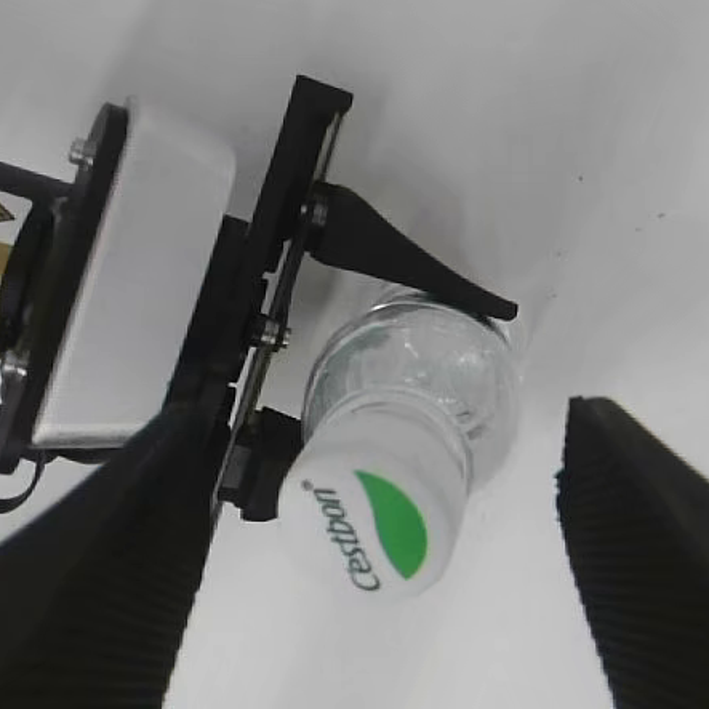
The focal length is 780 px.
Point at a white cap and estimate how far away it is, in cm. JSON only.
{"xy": [372, 496], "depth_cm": 13.2}
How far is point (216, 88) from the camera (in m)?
0.318
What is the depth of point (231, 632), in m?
0.341
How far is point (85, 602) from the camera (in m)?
0.076
